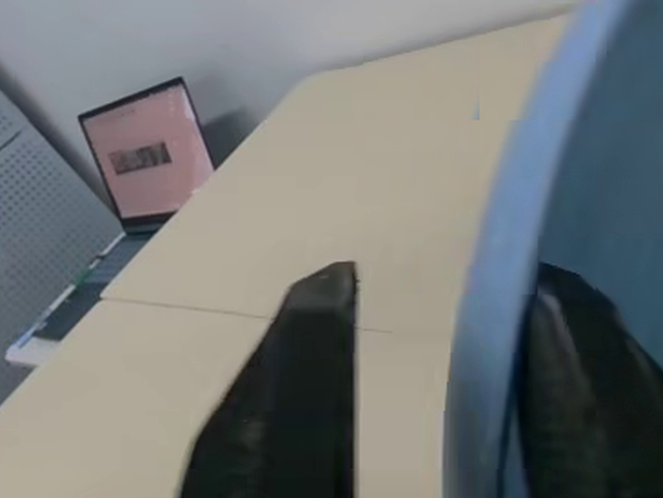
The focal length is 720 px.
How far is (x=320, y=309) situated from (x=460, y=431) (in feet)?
0.074

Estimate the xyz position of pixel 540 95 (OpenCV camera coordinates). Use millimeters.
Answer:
(26, -19, 89)

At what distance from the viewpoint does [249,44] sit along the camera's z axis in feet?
2.839

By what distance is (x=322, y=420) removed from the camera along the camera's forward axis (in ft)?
0.220

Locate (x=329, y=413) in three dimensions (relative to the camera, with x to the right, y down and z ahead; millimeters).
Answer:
(0, 15, 68)

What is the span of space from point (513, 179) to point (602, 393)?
0.088ft

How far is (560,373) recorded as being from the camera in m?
0.072

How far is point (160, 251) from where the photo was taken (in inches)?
28.35

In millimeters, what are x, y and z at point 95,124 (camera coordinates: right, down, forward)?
(-349, -185, 1063)

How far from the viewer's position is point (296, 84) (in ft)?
2.852

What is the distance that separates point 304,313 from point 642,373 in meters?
0.034

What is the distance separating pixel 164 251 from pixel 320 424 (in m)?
0.671

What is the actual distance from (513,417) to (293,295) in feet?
0.091

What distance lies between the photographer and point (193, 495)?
0.065 m

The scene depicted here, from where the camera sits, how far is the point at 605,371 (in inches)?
2.70

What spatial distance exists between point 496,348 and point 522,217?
0.015m

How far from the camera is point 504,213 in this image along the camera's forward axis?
8.2cm

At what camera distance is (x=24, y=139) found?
1.238m
